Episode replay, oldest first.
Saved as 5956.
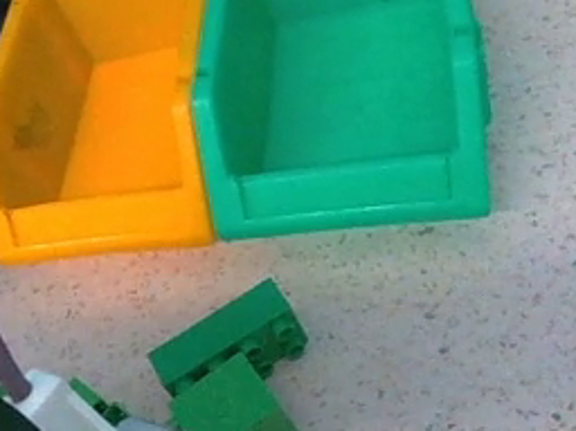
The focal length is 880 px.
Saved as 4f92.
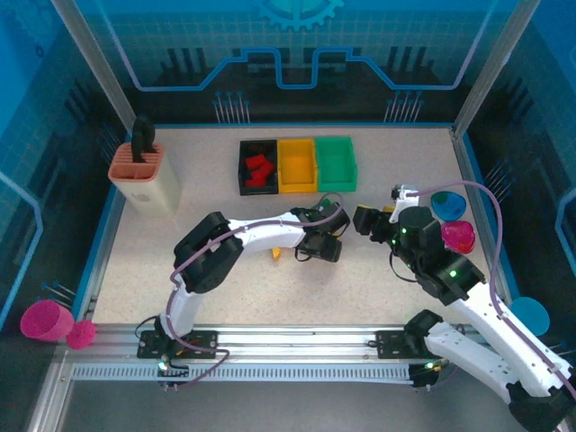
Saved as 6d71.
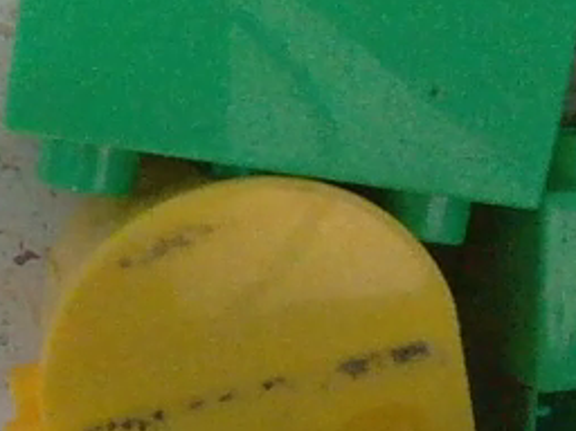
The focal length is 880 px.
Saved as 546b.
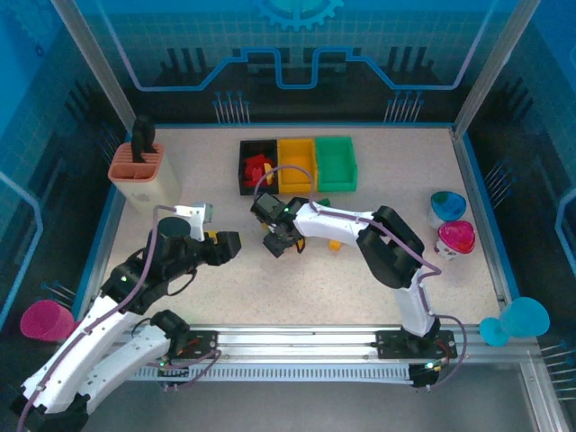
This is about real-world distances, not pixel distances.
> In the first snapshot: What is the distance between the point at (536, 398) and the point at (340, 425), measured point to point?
approximately 0.077 m
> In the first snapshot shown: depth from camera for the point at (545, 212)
approximately 0.404 m
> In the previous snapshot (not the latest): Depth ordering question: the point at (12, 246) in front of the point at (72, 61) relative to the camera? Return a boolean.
false
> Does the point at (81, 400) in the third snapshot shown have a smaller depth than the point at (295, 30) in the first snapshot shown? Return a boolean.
true
